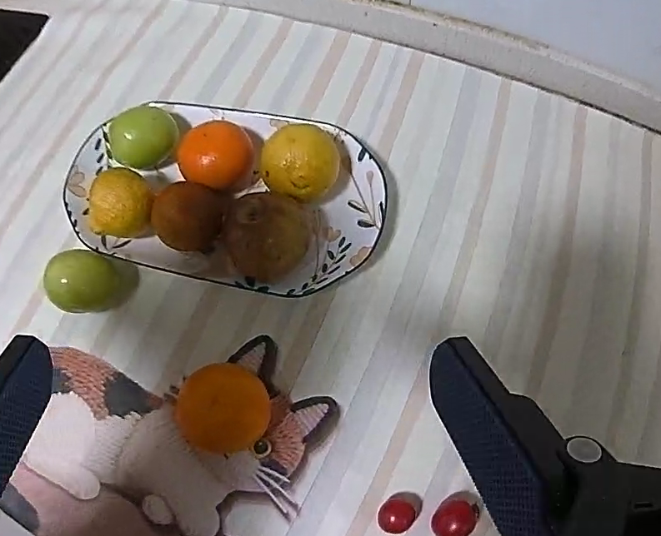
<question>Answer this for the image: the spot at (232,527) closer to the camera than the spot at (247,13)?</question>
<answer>yes</answer>
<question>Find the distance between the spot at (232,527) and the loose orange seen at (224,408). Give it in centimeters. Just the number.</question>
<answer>10.0</answer>
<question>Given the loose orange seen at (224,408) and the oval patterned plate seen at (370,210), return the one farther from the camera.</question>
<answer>oval patterned plate</answer>
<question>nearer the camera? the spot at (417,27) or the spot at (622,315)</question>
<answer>spot at (622,315)</answer>
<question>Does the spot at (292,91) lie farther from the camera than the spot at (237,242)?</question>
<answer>yes</answer>
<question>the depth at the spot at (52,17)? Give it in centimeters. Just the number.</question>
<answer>53.4</answer>
